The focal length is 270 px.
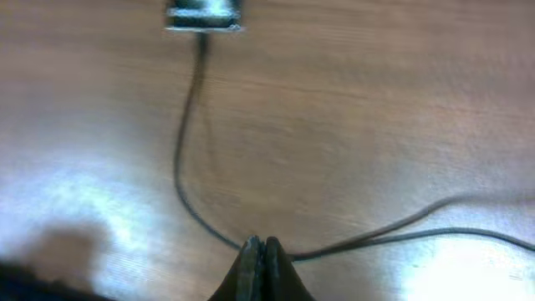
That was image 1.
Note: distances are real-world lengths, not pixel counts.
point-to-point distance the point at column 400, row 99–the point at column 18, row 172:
40.8 cm
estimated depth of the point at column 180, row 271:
27.0 cm
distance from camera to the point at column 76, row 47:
28.3 cm
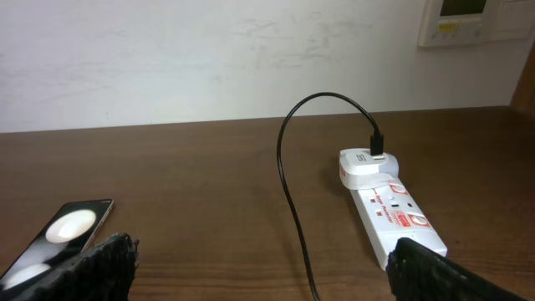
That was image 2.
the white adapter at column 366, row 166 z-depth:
33.5 cm
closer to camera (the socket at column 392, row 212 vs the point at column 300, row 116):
the socket at column 392, row 212
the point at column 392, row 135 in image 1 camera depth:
22.2 cm
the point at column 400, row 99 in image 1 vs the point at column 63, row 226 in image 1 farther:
the point at column 63, row 226 in image 1
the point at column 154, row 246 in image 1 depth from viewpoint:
27.4 cm
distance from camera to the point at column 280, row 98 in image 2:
60.7 cm
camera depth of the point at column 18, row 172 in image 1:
30.8 cm
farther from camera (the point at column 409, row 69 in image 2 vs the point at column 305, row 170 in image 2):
the point at column 409, row 69 in image 2
